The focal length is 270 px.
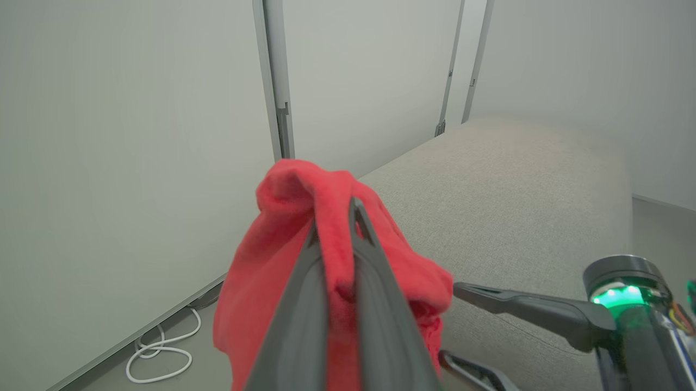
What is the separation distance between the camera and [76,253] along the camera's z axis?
459mm

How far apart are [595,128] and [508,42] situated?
0.529 meters

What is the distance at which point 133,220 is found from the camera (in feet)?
1.697

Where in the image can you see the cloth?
(261, 282)

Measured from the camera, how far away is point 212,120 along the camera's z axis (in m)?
0.575

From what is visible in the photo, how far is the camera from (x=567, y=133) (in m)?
0.924

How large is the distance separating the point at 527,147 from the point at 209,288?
38.42 inches

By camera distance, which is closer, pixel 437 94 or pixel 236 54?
pixel 236 54

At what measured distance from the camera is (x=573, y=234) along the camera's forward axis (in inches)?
17.59

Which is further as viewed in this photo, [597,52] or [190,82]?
[597,52]

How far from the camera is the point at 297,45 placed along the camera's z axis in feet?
2.198

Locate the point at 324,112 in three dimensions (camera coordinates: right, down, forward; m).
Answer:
(-0.074, -0.234, 0.822)

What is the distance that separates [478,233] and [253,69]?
587 mm

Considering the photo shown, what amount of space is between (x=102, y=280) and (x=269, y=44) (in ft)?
2.038

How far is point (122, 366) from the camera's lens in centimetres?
59.1

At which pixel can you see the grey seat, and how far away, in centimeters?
[517,206], 50.9 centimeters

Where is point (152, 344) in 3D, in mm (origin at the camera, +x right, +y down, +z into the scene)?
(-486, 390, 633)

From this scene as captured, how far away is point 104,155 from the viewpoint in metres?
0.449

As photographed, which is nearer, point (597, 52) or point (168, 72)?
point (168, 72)
